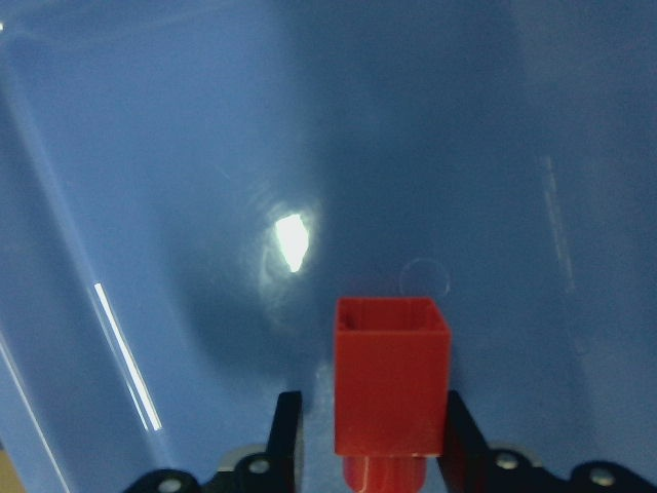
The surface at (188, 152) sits 15.2 cm from the camera.
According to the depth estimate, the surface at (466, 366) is 16.4 cm from the camera.
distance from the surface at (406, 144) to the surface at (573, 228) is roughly 6.1 cm
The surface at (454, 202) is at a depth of 15.3 cm.
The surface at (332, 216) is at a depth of 15.5 cm.
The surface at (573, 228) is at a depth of 15.4 cm.
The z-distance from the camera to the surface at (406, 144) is 15.0 cm.
